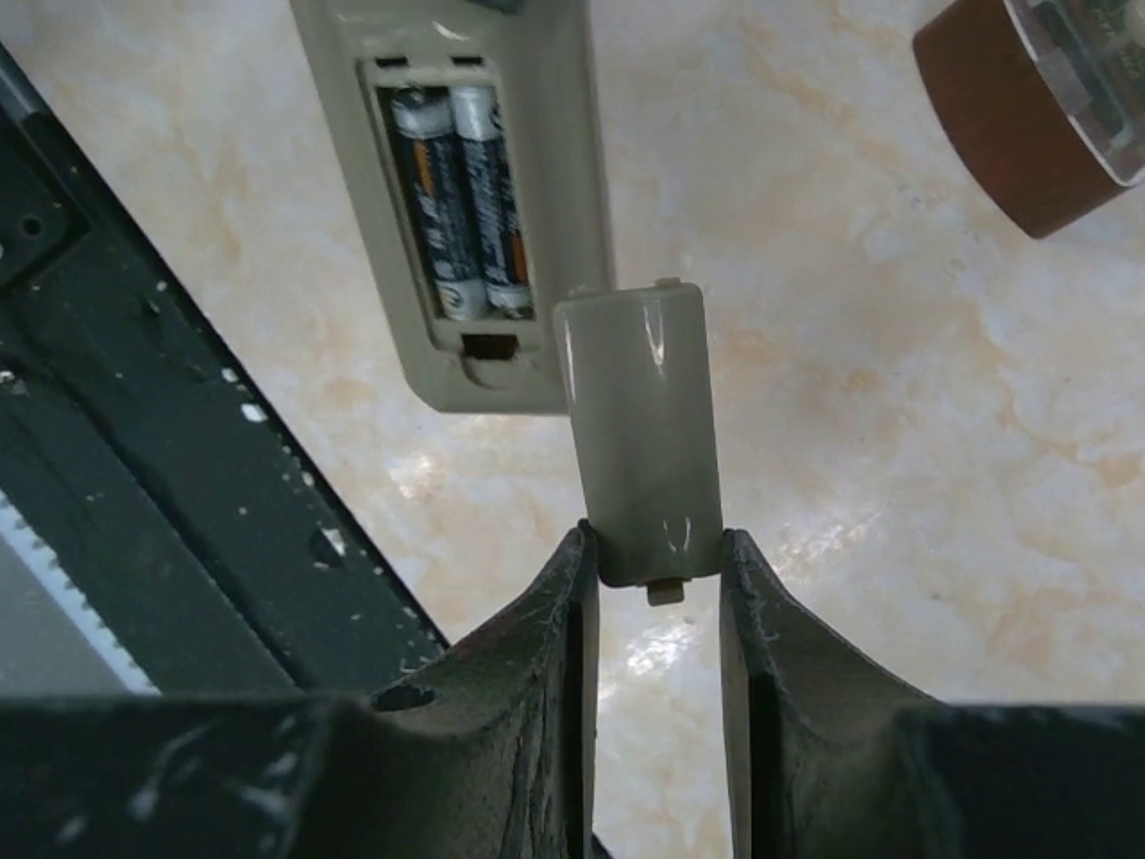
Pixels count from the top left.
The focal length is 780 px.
Q: Give your best guess for how wide the flat grey plastic cover near (639, 421) is. Use a full sentence.
A: The true width of the flat grey plastic cover near (639, 421) is 2.4 centimeters.
Q: what depth is the flat grey plastic cover near (639, 421) at
Use a full sentence.
A: The flat grey plastic cover near (639, 421) is at a depth of 13.3 centimeters.
Q: Judging from the image, how far is the flat grey plastic cover near (639, 421) from the slim grey-backed remote control near (555, 170)? Use a full sentence.
A: Measured point to point, the flat grey plastic cover near (639, 421) and the slim grey-backed remote control near (555, 170) are 4.6 centimeters apart.
